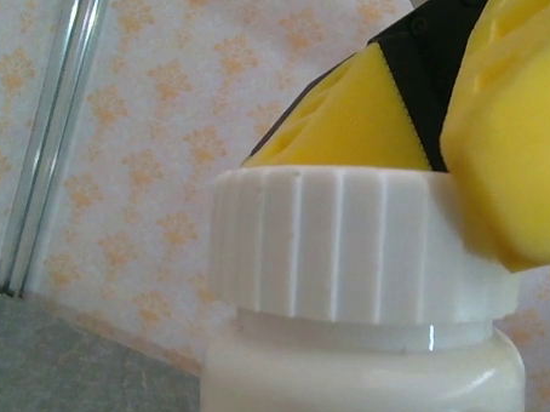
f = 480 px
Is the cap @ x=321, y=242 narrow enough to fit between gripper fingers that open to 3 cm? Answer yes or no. yes
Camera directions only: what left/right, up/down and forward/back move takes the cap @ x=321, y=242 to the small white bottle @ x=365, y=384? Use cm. 0.4 to the right, 1.4 down, 0.0 forward
